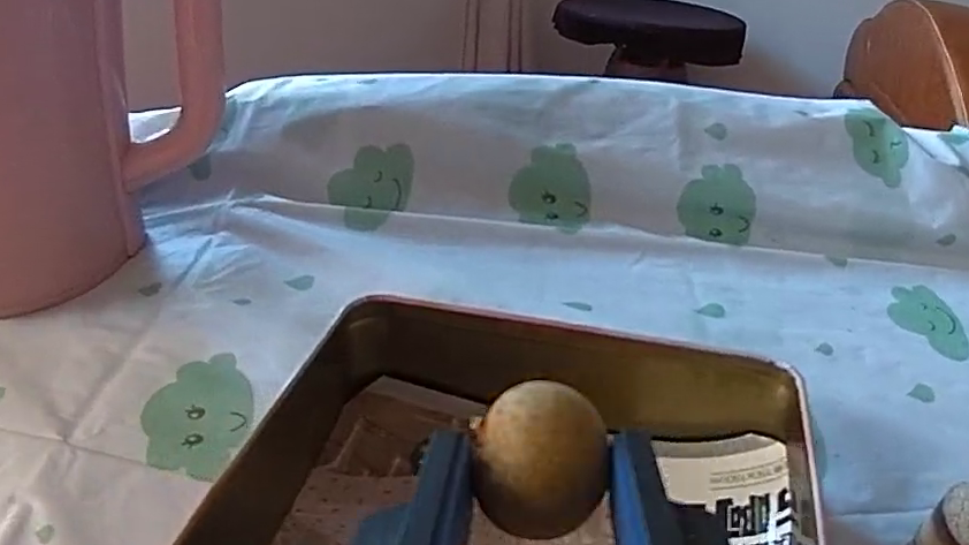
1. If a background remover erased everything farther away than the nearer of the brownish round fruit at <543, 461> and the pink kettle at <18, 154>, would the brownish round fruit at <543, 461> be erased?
No.
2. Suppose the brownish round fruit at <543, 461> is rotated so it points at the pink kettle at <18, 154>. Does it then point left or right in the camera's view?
Left.
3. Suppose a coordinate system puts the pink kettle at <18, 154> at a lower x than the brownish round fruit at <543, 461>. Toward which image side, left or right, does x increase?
Right.
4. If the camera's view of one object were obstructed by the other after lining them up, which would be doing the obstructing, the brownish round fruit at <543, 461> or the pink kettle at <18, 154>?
The brownish round fruit.
